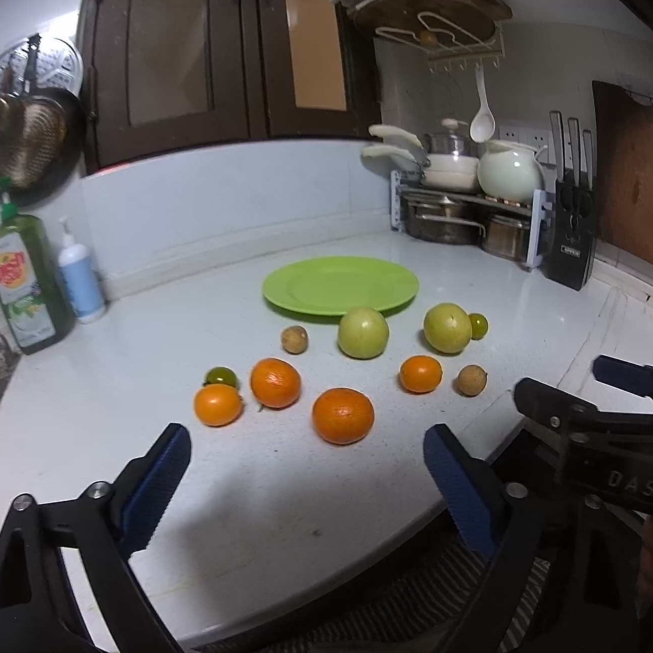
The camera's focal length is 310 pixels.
[request] Turn this photo 90° to the right: does the large bumpy orange at (275, 384) end up above or below the knife block at (565, 266)?
[reply] Above.
[request] If the wrist camera rolled 180 degrees about its lens axis, on which side of the knife block at (565, 266) would the large bumpy orange at (275, 384) appear, left or right?
[reply] Right.
